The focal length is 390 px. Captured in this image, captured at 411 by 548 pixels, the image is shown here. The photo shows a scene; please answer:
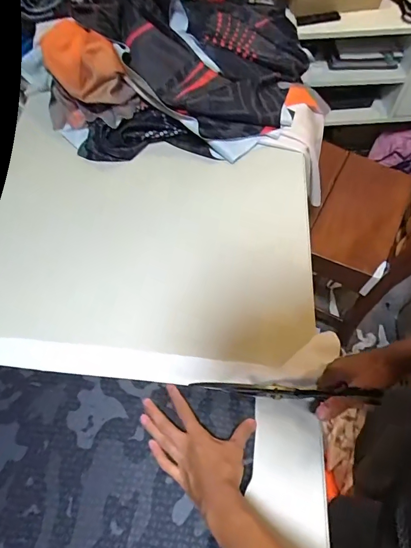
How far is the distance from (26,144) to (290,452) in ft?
2.321

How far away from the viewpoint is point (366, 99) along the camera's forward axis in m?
1.400

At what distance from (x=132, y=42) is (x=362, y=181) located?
2.399ft

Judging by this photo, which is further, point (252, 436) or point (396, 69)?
point (396, 69)

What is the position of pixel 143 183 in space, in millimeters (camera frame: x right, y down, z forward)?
(-128, -185, 803)

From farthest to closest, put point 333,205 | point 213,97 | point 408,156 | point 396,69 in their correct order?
point 408,156 → point 396,69 → point 333,205 → point 213,97

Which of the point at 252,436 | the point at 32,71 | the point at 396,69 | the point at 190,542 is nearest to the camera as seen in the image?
the point at 190,542

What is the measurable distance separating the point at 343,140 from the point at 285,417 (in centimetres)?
148.4

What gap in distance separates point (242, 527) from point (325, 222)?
867 millimetres

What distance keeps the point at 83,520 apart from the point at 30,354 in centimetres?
23.3

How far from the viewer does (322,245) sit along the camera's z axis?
41.51 inches

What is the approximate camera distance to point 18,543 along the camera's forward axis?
466mm

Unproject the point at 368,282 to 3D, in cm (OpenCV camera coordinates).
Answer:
(41.2, 2.2, 99.0)

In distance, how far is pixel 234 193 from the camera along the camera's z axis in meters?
0.814

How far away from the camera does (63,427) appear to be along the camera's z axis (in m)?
0.529

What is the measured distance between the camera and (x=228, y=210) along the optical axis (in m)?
0.835

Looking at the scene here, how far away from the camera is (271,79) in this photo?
790 mm

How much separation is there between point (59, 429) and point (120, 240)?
42.3 cm

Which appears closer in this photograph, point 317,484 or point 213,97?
point 317,484

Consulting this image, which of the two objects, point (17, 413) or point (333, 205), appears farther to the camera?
point (333, 205)

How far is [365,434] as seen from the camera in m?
0.709

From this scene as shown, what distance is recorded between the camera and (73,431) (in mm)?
527

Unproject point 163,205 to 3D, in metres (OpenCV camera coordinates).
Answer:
(-0.090, -0.146, 0.834)
